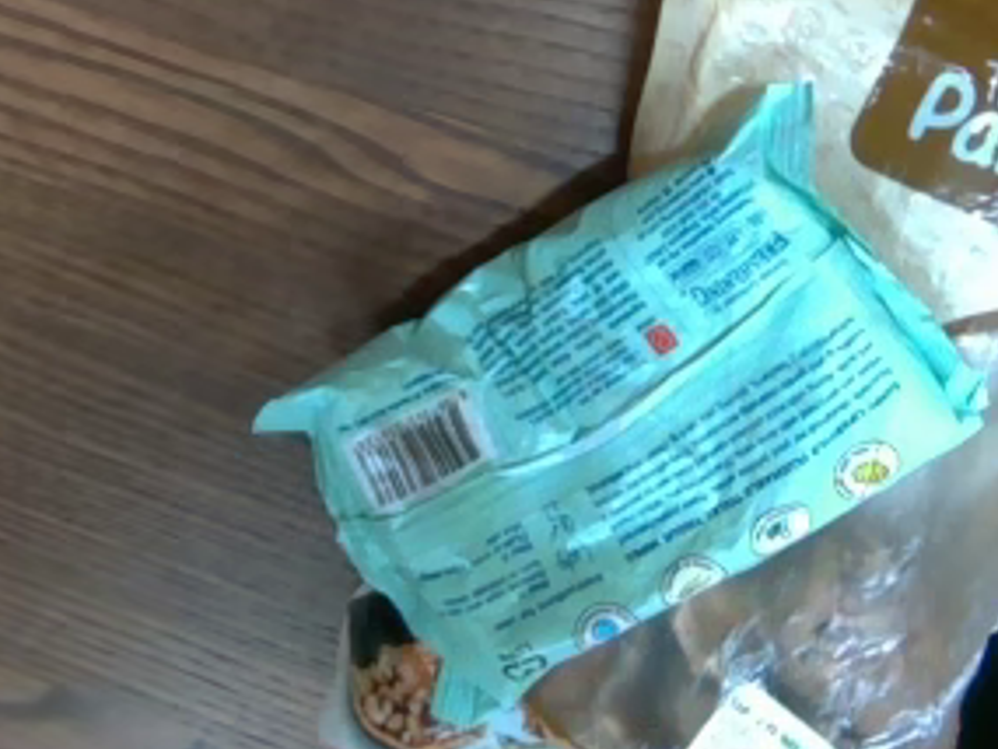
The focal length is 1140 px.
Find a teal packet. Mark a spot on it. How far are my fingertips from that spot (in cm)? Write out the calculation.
Where the fingertips would meet: pixel (395, 683), depth ≈ 9.5 cm
Teal packet: pixel (677, 379), depth ≈ 21.4 cm
Ahead = object depth − fingertip depth = 21.4 − 9.5 = 11.9 cm
Right of the fingertips ≈ 5.2 cm
Down from the fingertips ≈ -1.5 cm
Total distance = √(ahead² + right² + down²) = √(11.9² + 5.2² + (-1.5)²) = 13.1 cm
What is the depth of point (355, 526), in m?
0.229
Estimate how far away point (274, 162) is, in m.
0.262
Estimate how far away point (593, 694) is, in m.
0.231
